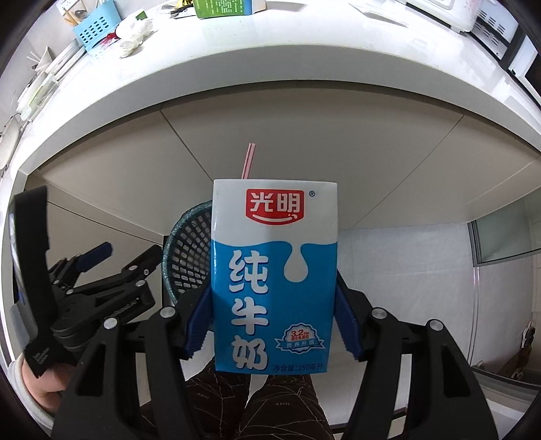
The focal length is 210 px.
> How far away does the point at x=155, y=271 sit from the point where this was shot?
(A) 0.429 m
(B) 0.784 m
B
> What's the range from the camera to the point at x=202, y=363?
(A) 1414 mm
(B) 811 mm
B
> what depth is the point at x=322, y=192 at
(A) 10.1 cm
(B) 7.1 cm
A
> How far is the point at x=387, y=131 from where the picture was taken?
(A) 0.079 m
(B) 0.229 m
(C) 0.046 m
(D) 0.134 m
B
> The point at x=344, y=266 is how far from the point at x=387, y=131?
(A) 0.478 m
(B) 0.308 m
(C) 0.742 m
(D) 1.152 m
C
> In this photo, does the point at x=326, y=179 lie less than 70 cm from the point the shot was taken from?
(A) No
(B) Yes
B
